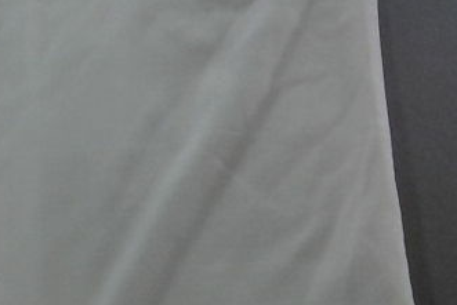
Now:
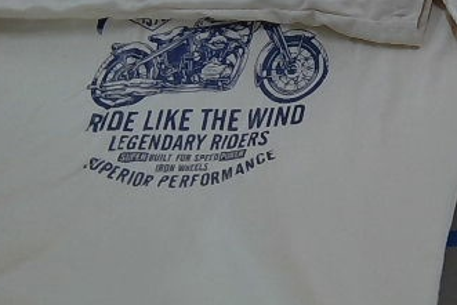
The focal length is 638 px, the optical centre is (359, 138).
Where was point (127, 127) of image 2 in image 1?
out of view
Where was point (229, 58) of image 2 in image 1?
out of view
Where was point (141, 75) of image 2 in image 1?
out of view
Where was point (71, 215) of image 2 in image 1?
out of view
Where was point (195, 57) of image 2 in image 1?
out of view
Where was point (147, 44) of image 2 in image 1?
out of view
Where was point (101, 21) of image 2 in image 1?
out of view
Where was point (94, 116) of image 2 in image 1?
out of view
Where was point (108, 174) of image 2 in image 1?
out of view
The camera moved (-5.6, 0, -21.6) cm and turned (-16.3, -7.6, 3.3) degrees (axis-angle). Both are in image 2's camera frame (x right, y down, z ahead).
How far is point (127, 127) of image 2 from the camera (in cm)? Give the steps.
In image 1: out of view, so can't triangulate
Depth by eye: about 45.0 cm
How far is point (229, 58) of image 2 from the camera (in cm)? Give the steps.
In image 1: out of view, so can't triangulate
Depth by eye: about 44.6 cm
